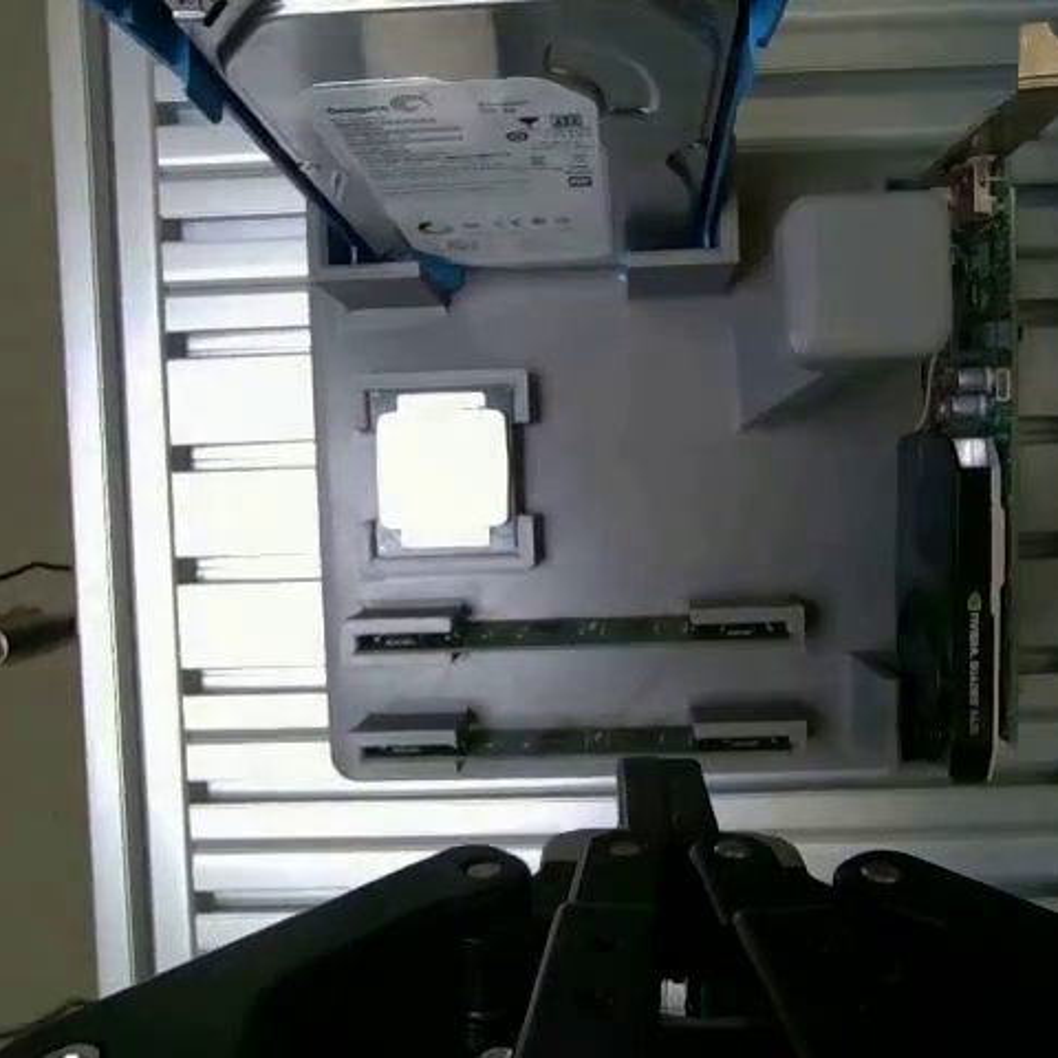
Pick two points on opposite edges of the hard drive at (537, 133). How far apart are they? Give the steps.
Physical size ≈ 10.1 cm
Edges: (272, 133), (730, 133)
Size in the image = 730 - 272 = 458 px
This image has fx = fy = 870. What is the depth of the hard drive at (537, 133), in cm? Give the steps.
Depth = focal length · physical size / size in the image = 870 · 10.1 / 458 = 19.2 cm
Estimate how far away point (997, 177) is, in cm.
20.8
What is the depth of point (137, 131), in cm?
30.3
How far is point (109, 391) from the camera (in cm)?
30.8
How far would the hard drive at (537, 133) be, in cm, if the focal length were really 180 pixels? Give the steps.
Depth = focal length · physical size / size in the image = 180 · 10.1 / 458 = 4.0 cm
